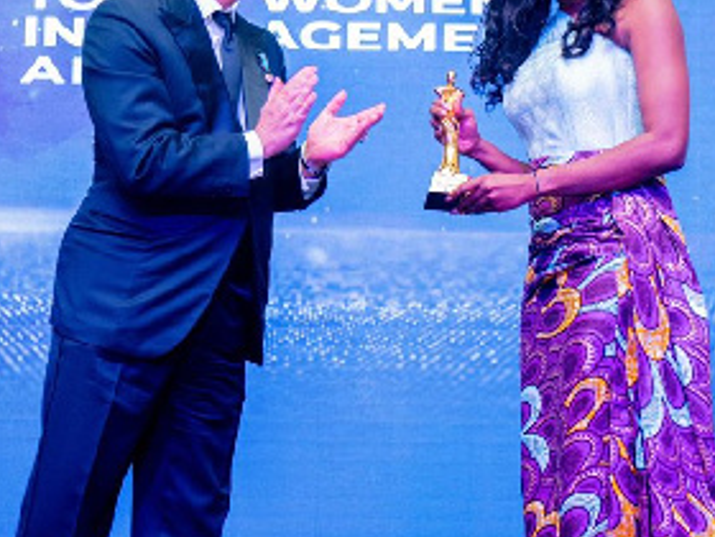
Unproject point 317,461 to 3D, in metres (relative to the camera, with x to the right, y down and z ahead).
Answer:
(-0.10, 0.50, 4.31)

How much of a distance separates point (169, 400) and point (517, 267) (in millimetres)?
1906

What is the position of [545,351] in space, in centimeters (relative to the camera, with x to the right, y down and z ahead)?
(30, 13, 264)

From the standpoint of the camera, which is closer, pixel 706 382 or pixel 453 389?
pixel 706 382

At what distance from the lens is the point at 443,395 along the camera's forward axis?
430 centimetres

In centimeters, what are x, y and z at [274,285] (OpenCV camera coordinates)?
(-21, 4, 429)

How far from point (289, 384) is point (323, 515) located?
1.14 ft

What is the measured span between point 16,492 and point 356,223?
1115 mm

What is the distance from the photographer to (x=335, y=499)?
430cm

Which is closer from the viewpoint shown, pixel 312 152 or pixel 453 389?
pixel 312 152

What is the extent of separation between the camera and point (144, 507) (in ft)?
8.39

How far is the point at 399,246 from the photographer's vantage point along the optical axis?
430 cm

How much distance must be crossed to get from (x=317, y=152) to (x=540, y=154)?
412 mm

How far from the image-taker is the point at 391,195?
4299mm

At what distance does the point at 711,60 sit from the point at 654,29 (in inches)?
70.6

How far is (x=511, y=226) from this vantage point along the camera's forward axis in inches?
170

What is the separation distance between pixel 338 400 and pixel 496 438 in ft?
1.38

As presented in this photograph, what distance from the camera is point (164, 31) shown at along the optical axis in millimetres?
2498

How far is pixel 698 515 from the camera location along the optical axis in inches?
102

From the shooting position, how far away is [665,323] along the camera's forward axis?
2604 millimetres

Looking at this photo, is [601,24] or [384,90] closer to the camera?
[601,24]
